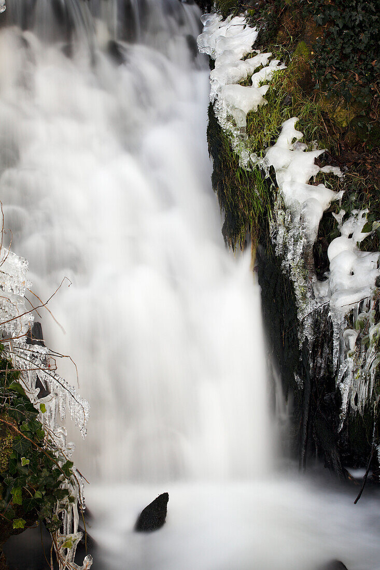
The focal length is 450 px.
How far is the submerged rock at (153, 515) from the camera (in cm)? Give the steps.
Edge pixels: (167, 492), (140, 532)
Real size ~ 31.8 cm
Size in the image = sqrt((167 - 140)**2 + (532 - 492)**2) = 48 px
Distance from the camera = focal length * real size / size in the image = 450 * 31.8 / 48 = 298.1 cm
